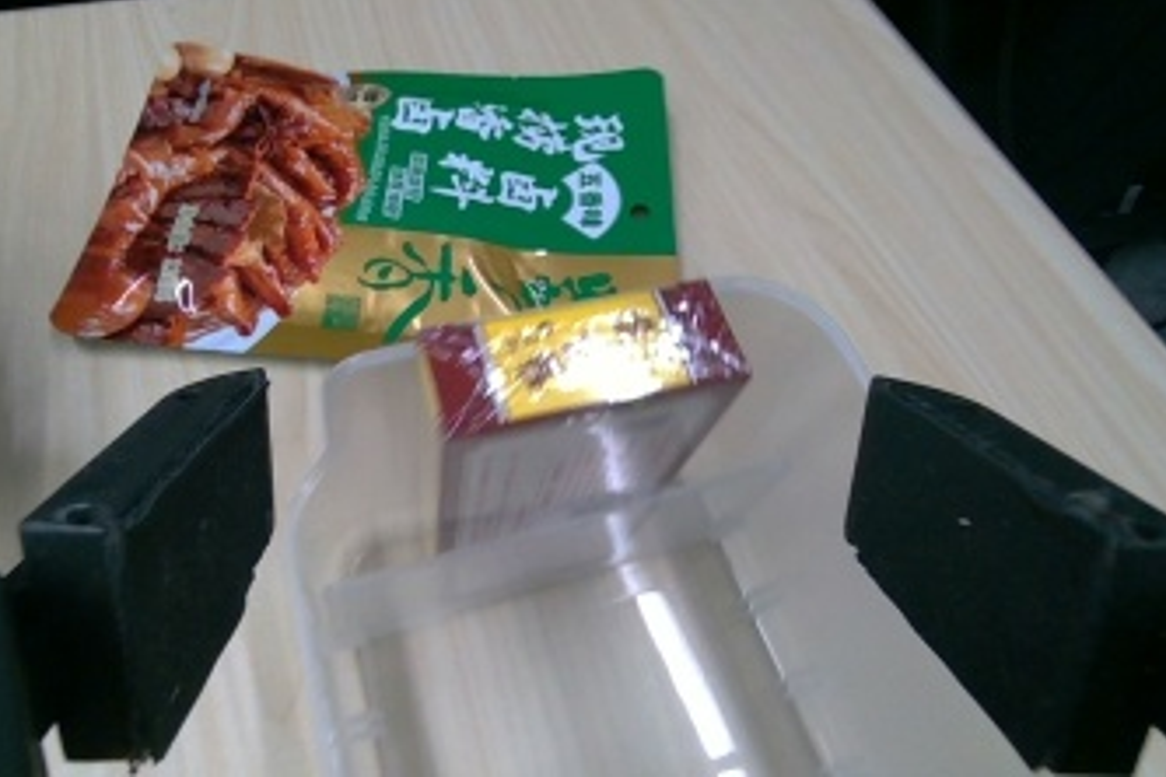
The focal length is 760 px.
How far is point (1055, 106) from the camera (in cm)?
109.1
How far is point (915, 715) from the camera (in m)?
0.18
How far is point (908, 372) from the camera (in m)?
0.30
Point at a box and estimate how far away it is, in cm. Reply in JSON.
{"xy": [583, 386], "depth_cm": 13.8}
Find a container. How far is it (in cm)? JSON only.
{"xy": [660, 638], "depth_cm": 23.5}
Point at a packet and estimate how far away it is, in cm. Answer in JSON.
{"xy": [358, 208], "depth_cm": 30.1}
